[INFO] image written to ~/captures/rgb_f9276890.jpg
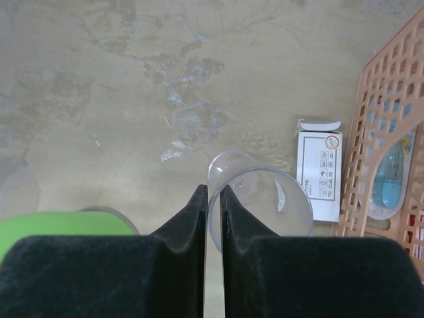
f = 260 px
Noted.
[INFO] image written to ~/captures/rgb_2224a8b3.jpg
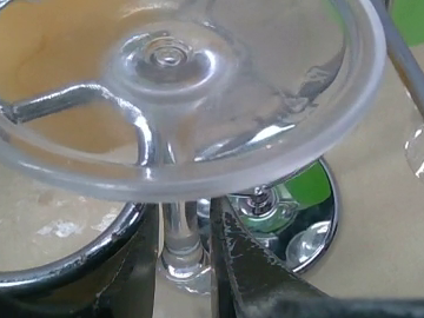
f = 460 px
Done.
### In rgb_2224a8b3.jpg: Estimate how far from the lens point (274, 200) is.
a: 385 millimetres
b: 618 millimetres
a

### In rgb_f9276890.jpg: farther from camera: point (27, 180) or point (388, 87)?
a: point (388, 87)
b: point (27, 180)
b

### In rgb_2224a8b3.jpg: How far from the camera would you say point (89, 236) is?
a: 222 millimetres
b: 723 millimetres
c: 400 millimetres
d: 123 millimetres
c

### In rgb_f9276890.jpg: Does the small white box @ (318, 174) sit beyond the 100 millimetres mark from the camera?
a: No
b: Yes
b

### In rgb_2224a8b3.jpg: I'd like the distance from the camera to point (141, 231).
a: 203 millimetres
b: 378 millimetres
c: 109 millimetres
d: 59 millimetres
c

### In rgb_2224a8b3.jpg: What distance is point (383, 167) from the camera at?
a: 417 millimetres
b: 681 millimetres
a

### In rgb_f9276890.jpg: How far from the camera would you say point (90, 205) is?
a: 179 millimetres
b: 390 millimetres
b

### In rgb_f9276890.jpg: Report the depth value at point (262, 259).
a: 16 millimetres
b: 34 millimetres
b

